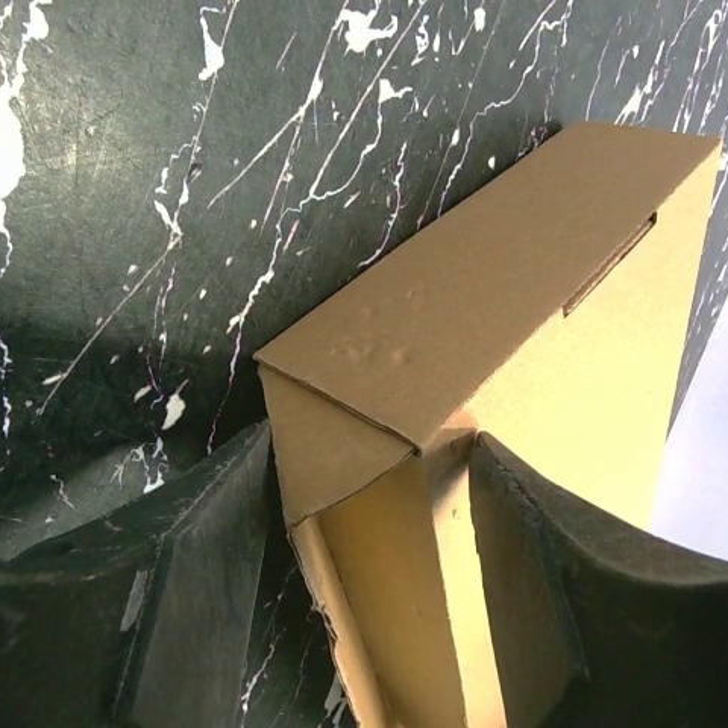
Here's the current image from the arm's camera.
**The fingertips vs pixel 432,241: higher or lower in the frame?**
lower

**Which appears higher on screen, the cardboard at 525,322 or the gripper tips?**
the cardboard at 525,322

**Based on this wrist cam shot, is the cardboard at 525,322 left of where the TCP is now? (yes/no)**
no

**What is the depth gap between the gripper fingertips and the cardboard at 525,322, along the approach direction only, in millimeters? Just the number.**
25

